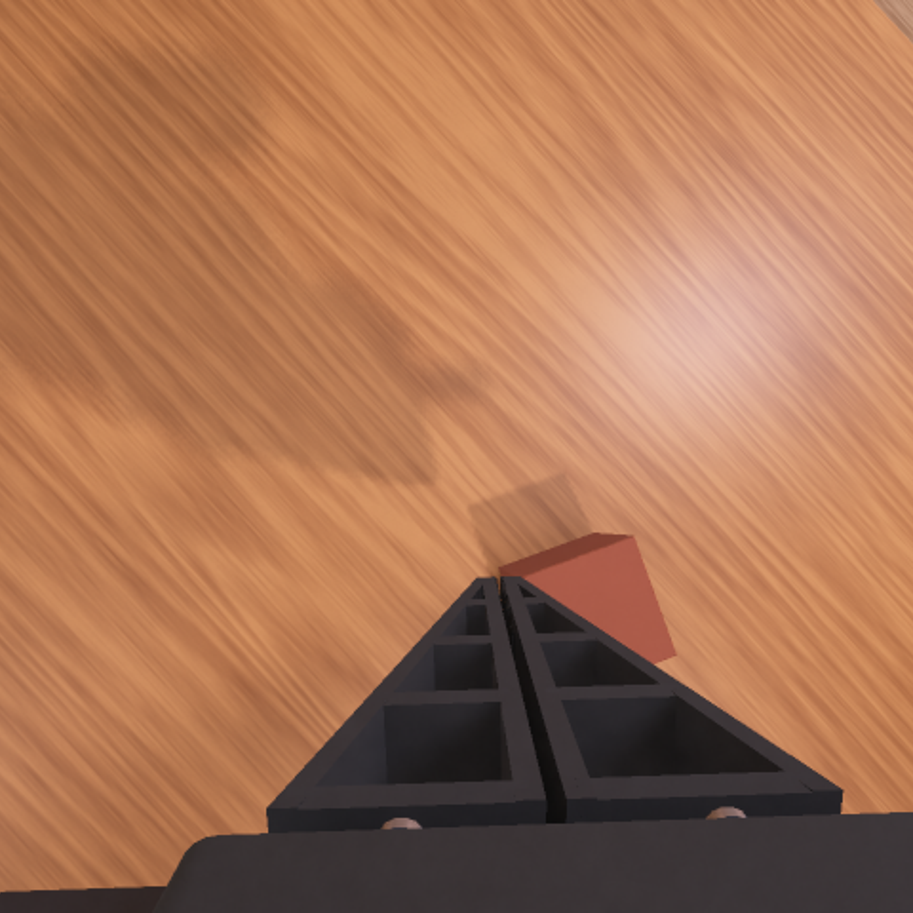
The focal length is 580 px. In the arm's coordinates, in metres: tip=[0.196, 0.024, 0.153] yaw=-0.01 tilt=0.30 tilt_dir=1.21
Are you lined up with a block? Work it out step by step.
Block: at (602, 588)
Spot straight below the gripper: (471, 569)
Error right in the image ≈ 0.037 m
Error up in the image ≈ -0.004 m
Image right, in the arm's axes = (cos(yaw), sin(yaw)) = (cos(-0.01), sin(-0.01)) = (1.000, -0.010)
Image up, in the arm's axes = (-sin(yaw), cos(yaw)) = (0.010, 1.000)
Move = error right · image right + error up · image up = 0.037 · (1.000, -0.010) + (-0.004) · (0.010, 1.000) = (0.037, -0.004) m
Target = tip + move = (0.196, 0.024) + (0.037, -0.004) = (0.233, 0.020) m
Length of the move = √(0.037² + (-0.004)²) = 0.037 m
Lined up (within 0.02 m)? 0.037 ≥ 0.02, so no
